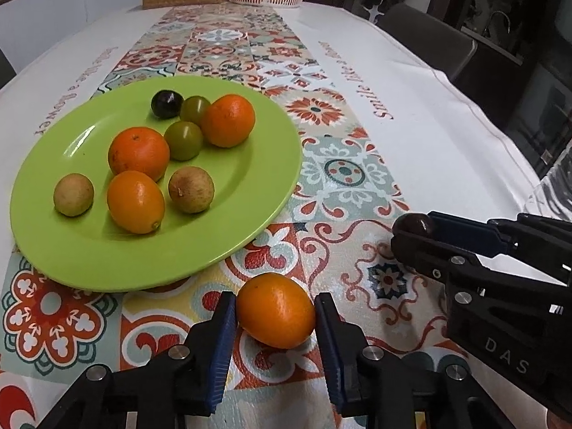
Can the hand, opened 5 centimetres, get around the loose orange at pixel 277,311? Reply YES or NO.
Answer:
YES.
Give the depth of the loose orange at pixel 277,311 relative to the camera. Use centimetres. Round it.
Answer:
Approximately 11 centimetres.
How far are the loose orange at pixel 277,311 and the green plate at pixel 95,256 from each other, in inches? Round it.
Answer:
Approximately 4 inches.
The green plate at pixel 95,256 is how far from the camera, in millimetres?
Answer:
Approximately 127 millimetres.
